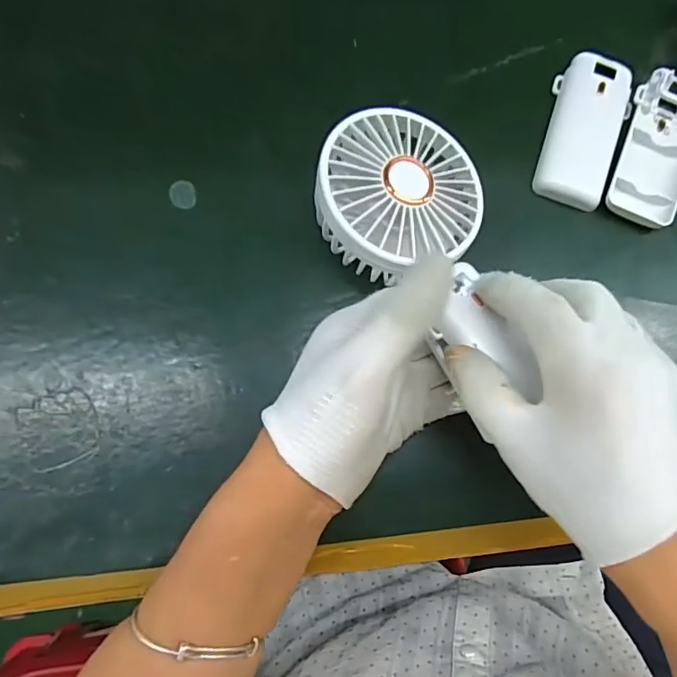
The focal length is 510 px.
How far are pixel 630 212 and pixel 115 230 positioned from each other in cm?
30.9

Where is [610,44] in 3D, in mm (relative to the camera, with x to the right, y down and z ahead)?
(182, -190, 335)

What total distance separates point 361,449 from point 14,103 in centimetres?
28.9

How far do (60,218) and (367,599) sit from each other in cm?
32.8

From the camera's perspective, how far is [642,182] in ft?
1.011

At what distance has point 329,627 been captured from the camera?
0.362 meters

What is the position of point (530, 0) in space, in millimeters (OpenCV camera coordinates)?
(129, -214, 345)

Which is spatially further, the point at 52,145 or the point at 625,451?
the point at 52,145

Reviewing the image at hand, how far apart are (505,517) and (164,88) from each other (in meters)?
0.325

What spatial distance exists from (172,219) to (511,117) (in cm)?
21.7

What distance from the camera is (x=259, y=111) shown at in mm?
336

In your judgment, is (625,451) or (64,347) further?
(64,347)

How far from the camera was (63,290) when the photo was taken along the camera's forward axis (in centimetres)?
32.3

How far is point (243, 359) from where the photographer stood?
31.5 centimetres

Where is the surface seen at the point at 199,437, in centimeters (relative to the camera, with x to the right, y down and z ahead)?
(-7.7, 6.1, 30.7)

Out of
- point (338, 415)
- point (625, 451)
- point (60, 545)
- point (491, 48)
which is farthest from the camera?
point (491, 48)

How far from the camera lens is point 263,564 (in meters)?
0.241

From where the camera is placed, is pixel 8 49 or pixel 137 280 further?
pixel 8 49

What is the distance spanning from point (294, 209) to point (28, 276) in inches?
5.95

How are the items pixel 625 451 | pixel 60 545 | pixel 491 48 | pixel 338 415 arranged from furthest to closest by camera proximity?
pixel 491 48
pixel 60 545
pixel 338 415
pixel 625 451

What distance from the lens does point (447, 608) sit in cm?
33.8

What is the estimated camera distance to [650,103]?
12.55 inches

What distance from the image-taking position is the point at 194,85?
1.130 feet
